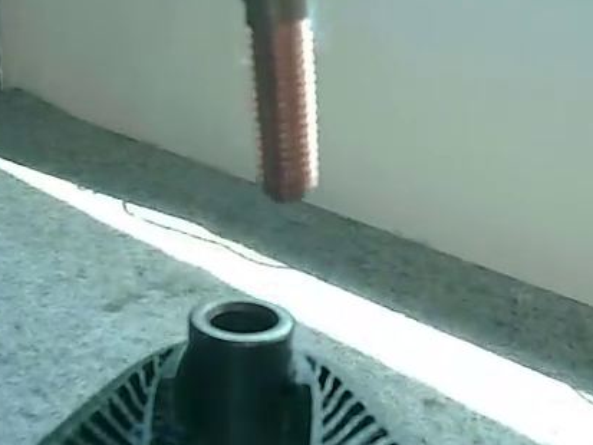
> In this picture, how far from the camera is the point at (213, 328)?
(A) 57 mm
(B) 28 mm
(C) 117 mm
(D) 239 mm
(C)
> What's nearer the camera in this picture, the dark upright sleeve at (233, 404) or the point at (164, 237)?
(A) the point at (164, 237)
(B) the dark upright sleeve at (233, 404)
(B)
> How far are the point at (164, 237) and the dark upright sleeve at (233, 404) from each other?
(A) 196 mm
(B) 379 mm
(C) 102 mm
(B)
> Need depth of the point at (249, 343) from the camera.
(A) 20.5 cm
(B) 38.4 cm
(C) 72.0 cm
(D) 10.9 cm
(D)
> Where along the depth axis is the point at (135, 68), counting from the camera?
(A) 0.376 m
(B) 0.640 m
(B)
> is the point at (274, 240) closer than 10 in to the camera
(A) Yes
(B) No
(B)
